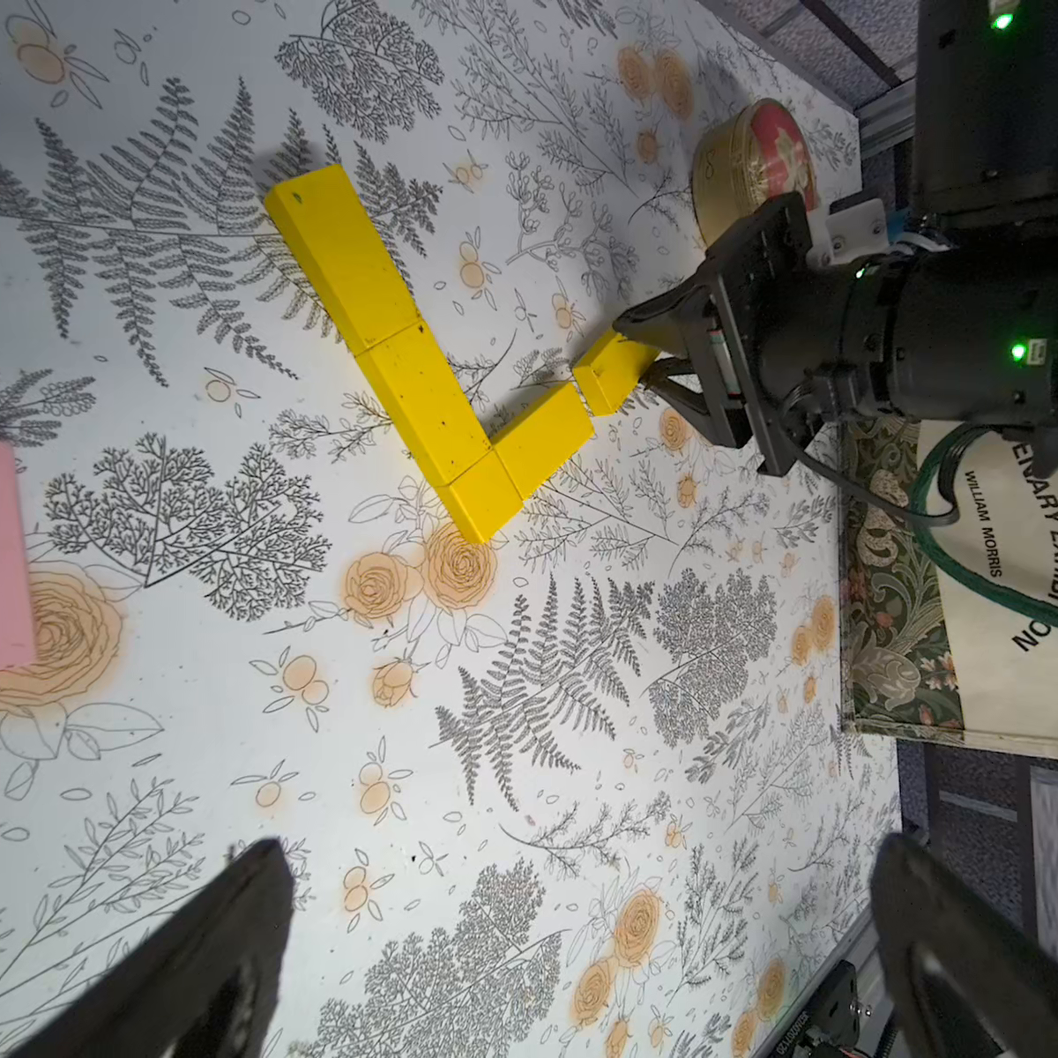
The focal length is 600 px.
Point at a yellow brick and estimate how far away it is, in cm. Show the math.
Pixel: (315, 207)
Endpoints: (307, 276), (378, 234)
Apparent size = √((378 - 307)² + (276 - 234)²) = 82 px
Actual size ≈ 3.2 cm
Depth = focal length · actual size / apparent size = 600 · 3.2 / 82 = 23.4 cm
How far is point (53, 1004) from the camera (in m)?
0.181
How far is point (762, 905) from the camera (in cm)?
44.5
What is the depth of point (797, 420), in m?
0.277
